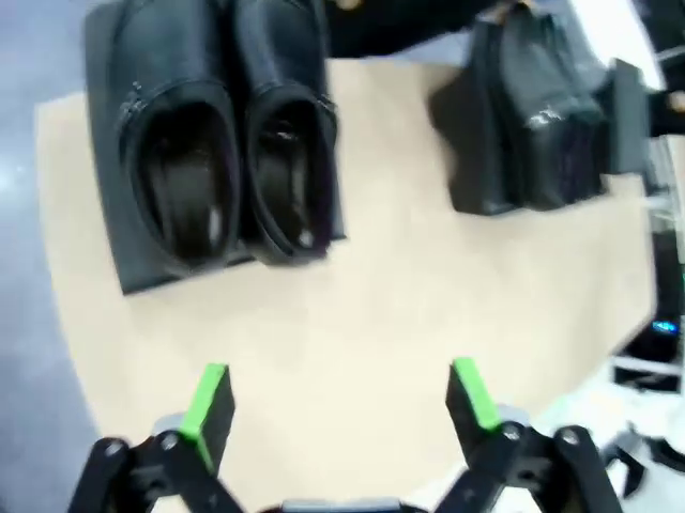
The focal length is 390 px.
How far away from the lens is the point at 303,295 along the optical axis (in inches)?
16.42

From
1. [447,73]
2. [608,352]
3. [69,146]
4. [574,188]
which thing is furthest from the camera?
[608,352]

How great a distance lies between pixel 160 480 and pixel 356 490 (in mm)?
431

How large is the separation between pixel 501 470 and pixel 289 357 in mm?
346

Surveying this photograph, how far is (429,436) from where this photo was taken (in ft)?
1.600

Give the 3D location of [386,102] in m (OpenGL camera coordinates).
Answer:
(0.058, 0.206, -0.468)

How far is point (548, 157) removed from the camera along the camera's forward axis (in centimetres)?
38.7

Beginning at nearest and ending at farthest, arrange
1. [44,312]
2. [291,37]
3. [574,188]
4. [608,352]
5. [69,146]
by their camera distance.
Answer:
[291,37] → [69,146] → [574,188] → [608,352] → [44,312]

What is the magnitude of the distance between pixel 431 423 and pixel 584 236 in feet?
1.543

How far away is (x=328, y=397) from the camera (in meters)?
0.427

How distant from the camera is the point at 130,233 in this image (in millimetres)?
279

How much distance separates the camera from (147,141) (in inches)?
8.21

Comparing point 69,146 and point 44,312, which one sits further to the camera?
point 44,312

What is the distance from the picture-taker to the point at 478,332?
1.718 feet

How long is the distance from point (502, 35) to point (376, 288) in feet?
1.173

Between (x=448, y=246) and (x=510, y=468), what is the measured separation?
1.437 feet

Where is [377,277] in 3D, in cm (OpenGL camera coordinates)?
(4.2, -1.7, -45.5)

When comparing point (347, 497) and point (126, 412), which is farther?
point (347, 497)

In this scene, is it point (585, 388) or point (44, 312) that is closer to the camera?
point (585, 388)

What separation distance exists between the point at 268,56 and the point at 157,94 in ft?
0.270

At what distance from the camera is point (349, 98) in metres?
0.445

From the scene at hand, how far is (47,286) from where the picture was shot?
3.161 ft

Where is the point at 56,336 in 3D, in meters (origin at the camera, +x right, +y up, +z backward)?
(-0.899, -0.232, -0.975)
